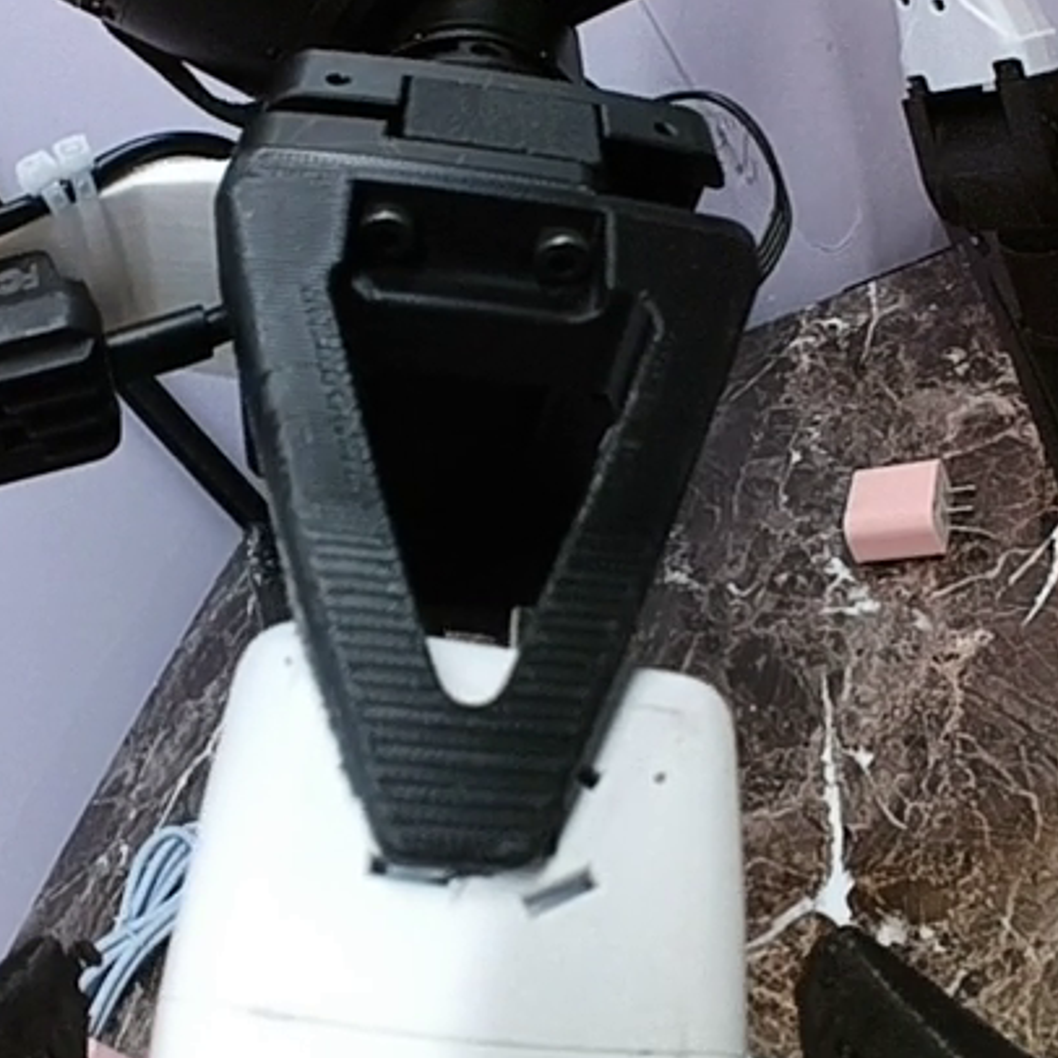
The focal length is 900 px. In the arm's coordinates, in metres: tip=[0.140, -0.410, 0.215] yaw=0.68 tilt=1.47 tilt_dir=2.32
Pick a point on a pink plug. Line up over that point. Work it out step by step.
Pink plug: at (900, 517)
Where the gripper would land: (455, 996)
Gap right in the image ≈ 0.114 m
Gap up in the image ≈ 0.247 m
Image right, in the arm's axes = (cos(yaw), sin(yaw)) = (cos(0.68), sin(0.68)) = (0.778, 0.629)
Image up, in the arm's axes = (-sin(yaw), cos(yaw)) = (-0.629, 0.778)
Move = gap right × image right + gap up × image up = 0.114 × (0.778, 0.629) + 0.247 × (-0.629, 0.778) = (-0.067, 0.264) m
New position = tip + move = (0.140, -0.410) + (-0.067, 0.264) = (0.073, -0.146) m
Distance to move = √((-0.067)² + 0.264²) = 0.272 m
Lined up before the move (within 0.02 m)? 0.272 ≥ 0.02, so no
